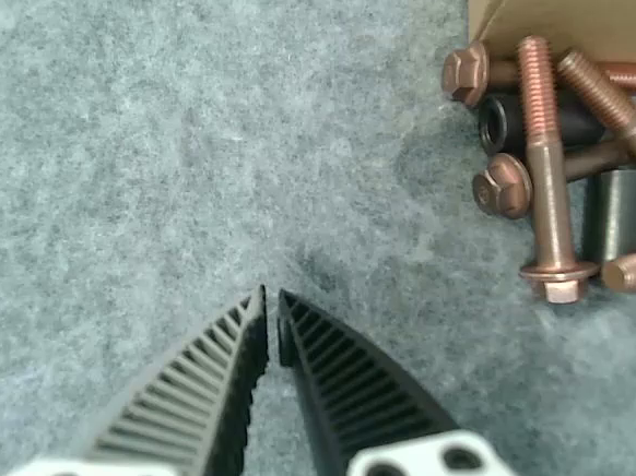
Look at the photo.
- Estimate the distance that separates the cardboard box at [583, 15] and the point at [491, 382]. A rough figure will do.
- Around 4 inches
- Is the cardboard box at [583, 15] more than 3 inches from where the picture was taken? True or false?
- True
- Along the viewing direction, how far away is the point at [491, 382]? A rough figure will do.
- Around 5 inches
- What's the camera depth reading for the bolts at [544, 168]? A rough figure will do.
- Around 5 inches
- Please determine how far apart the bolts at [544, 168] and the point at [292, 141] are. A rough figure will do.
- Around 3 inches
